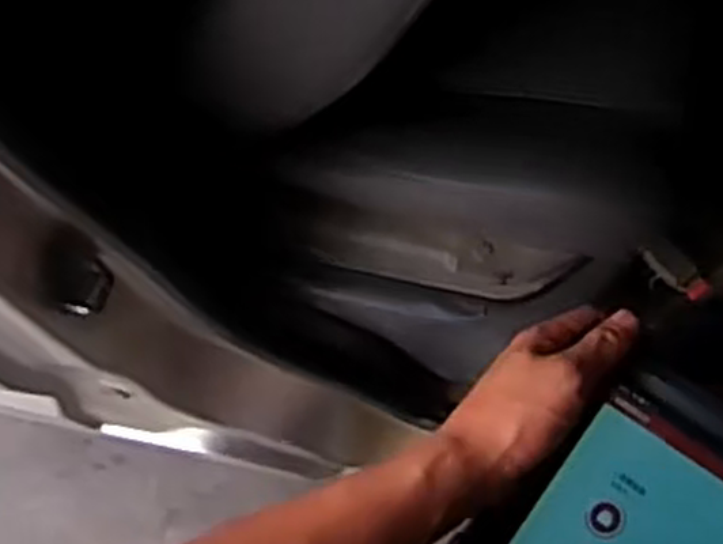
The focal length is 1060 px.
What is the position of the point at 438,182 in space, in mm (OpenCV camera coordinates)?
(70, -81, 968)

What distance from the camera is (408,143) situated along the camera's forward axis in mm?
945

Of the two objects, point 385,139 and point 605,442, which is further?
point 385,139

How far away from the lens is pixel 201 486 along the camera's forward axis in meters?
1.722

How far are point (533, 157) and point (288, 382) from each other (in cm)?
32.0

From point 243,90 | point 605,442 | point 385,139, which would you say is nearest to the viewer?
point 605,442

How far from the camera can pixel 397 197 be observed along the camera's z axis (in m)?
0.977

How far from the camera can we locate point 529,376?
22.16 inches

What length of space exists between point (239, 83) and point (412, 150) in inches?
9.10

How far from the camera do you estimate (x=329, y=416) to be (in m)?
1.113

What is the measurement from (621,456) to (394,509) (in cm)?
14.6

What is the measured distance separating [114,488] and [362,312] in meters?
0.860

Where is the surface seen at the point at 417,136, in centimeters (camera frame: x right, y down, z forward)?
(5.1, -11.9, 94.2)

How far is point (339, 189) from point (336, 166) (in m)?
0.023

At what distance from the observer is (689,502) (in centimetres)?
58.0

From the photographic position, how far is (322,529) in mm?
519

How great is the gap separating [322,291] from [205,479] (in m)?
0.793

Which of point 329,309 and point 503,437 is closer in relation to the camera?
point 503,437

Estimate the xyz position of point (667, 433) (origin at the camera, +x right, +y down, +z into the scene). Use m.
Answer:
(0.174, 0.092, 0.589)

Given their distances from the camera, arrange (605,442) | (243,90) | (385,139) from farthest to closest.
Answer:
1. (385,139)
2. (243,90)
3. (605,442)

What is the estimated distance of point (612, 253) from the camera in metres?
0.977

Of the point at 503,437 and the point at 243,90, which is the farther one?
the point at 243,90

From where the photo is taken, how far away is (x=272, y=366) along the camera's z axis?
3.352ft
